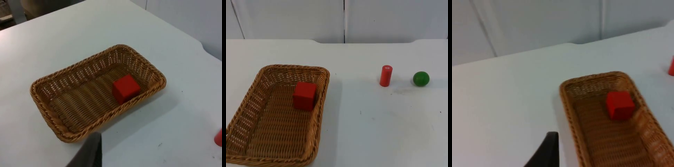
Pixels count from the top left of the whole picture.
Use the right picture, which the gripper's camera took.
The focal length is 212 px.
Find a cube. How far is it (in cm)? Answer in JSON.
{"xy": [619, 105], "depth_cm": 49.7}
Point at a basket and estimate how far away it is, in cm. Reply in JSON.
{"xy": [566, 101], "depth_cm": 51.8}
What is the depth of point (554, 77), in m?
0.676
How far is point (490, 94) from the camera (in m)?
0.644
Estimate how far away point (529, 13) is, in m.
0.689
